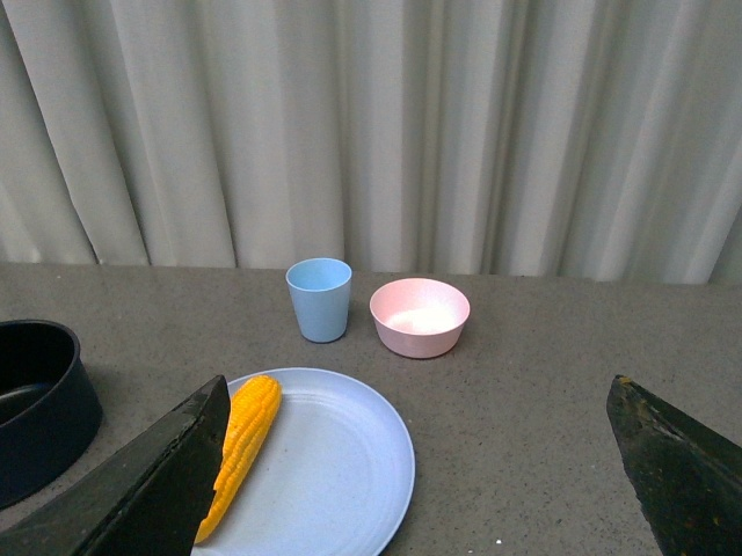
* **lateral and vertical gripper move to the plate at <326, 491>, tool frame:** left: 4.7 centimeters, then down: 27.5 centimeters
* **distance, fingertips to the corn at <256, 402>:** 35.0 centimeters
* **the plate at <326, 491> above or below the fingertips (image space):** below
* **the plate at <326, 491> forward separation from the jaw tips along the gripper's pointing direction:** 17.1 centimeters
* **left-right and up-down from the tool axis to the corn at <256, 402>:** left: 11.4 centimeters, then down: 23.5 centimeters
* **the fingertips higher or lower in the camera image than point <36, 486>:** higher
